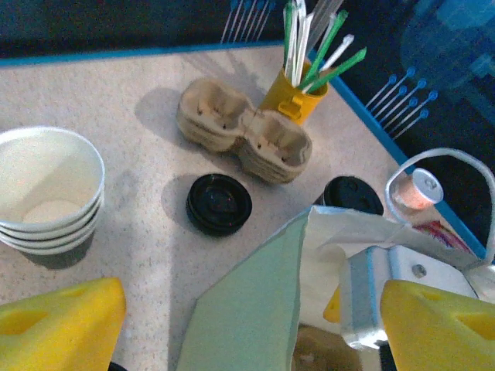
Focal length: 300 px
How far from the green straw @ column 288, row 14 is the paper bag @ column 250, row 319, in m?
0.439

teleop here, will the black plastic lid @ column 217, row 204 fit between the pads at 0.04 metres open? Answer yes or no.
no

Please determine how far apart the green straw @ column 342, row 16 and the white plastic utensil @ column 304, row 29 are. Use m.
0.074

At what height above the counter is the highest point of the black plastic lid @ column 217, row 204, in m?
0.040

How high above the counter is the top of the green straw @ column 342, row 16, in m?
0.205

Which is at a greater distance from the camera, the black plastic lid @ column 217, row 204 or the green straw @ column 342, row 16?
green straw

